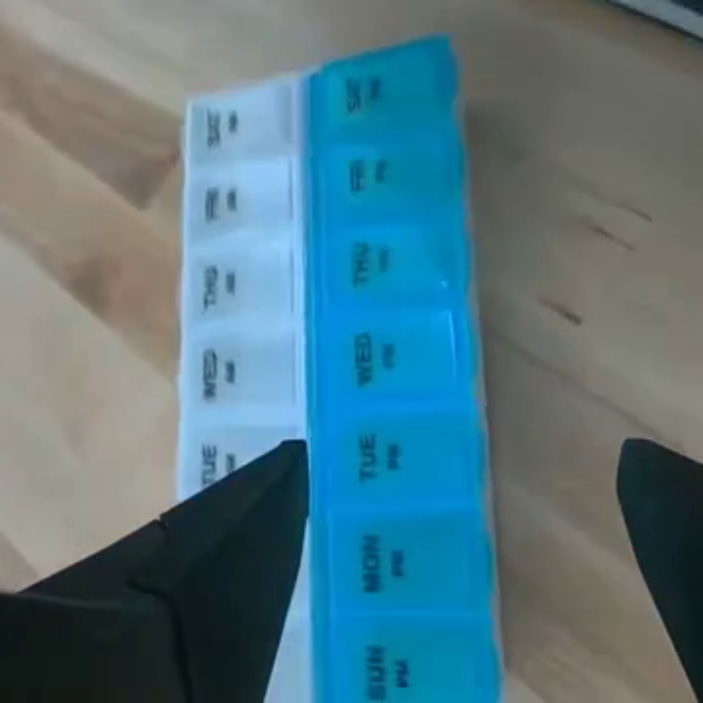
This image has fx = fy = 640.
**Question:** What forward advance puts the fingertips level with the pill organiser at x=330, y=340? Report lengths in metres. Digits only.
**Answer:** 0.072

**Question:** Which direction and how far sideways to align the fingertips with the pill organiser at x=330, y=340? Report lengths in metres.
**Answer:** 0.031 left

